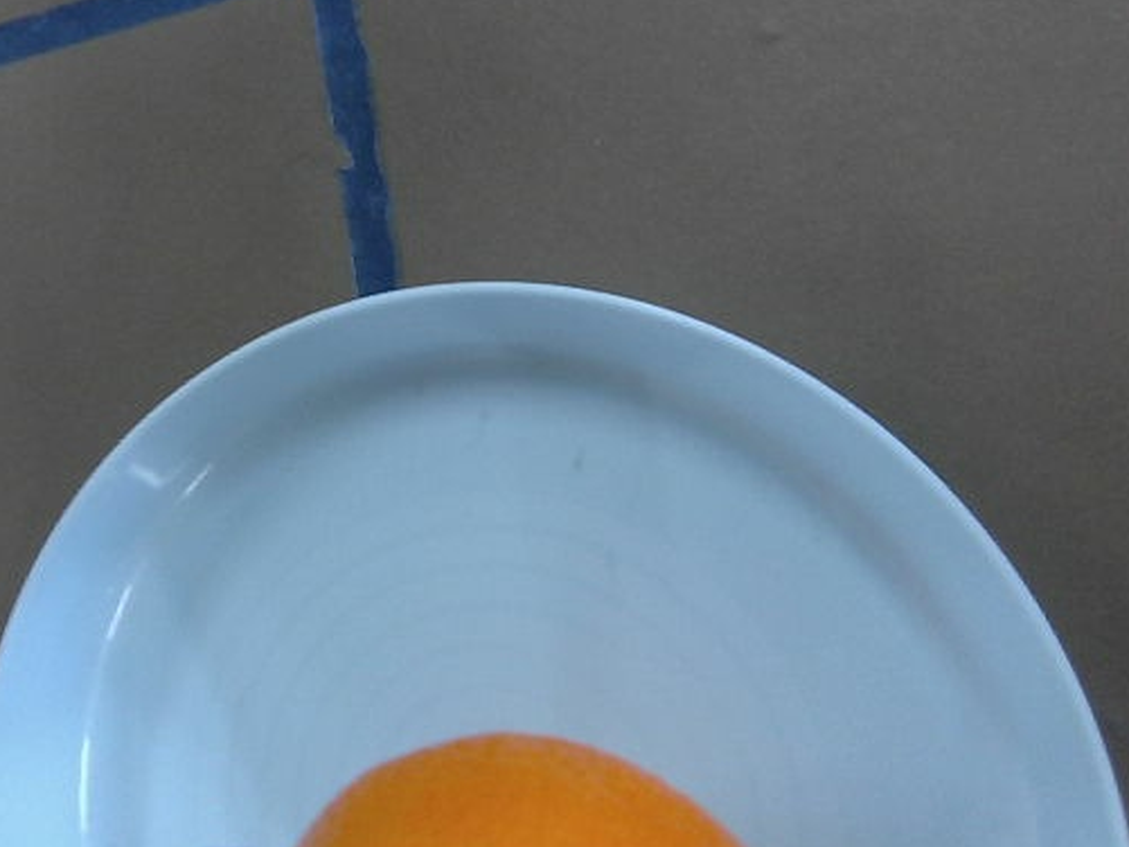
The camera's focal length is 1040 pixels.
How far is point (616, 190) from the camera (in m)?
0.194
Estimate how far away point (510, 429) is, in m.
0.190
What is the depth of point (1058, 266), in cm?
17.3
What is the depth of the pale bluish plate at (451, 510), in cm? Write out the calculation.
Actual span ~ 16.5 cm
Edges: (30, 576), (1017, 576)
Span in the image = 1017 - 30 = 987 px
Depth = focal length * actual span / span in the image = 1040 * 16.5 / 987 = 17.4 cm
